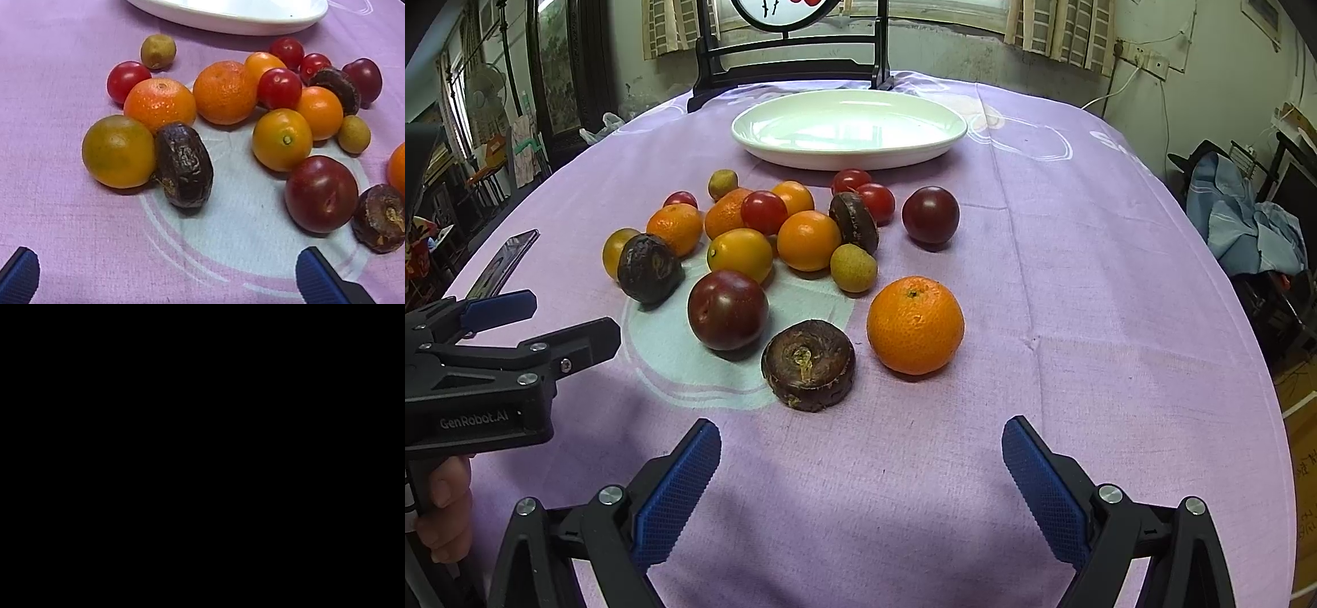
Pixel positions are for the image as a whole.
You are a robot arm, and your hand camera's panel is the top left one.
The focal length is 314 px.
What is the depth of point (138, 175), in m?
0.158
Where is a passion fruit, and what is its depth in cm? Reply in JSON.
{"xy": [184, 165], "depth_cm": 14.1}
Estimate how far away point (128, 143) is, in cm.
15.4
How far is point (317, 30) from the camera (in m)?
0.310
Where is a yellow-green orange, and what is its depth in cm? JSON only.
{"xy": [119, 152], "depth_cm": 15.3}
